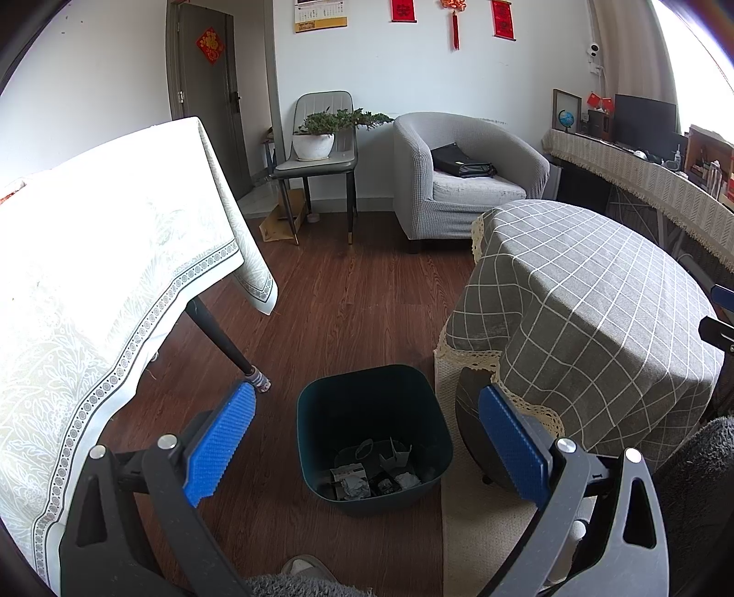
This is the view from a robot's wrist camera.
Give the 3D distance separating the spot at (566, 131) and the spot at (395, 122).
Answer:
46.6 in
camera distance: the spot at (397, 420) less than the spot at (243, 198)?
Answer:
yep
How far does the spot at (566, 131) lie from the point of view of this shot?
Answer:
47.9 in
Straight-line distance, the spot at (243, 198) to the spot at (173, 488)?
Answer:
109.6 in
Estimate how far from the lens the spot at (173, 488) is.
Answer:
1.9 in
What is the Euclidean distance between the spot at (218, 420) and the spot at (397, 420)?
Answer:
22.2 in
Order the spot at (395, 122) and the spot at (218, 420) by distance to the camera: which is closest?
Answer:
the spot at (218, 420)
